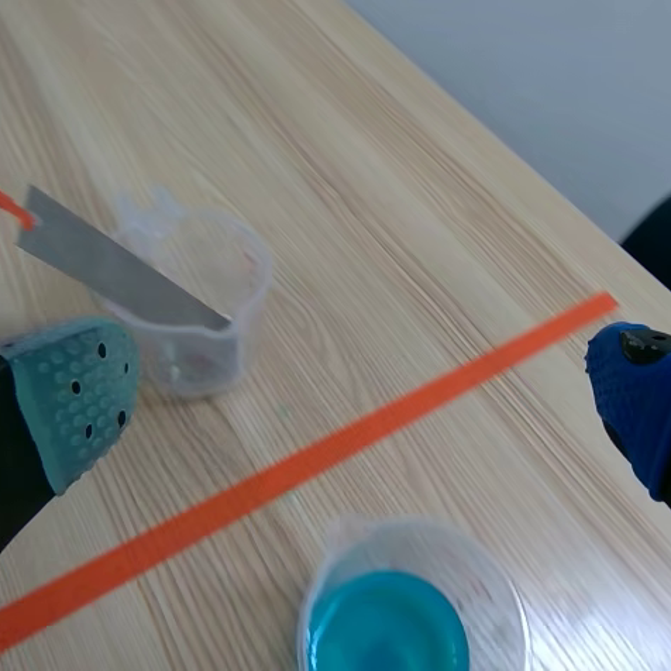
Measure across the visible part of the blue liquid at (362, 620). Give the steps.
Actual size ≈ 7.6 cm
Endpoints: (310, 620), (460, 620)
Size in pixels = 460 - 310 = 150 px
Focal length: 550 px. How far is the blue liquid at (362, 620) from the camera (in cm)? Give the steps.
Depth = focal length × actual size / size in pixels = 550 × 7.6 / 150 = 27.9 cm
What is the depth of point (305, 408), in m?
0.364
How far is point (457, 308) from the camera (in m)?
0.450
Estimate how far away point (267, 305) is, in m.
0.409
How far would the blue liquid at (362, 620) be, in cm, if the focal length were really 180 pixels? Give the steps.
Depth = focal length × actual size / size in pixels = 180 × 7.6 / 150 = 9.1 cm
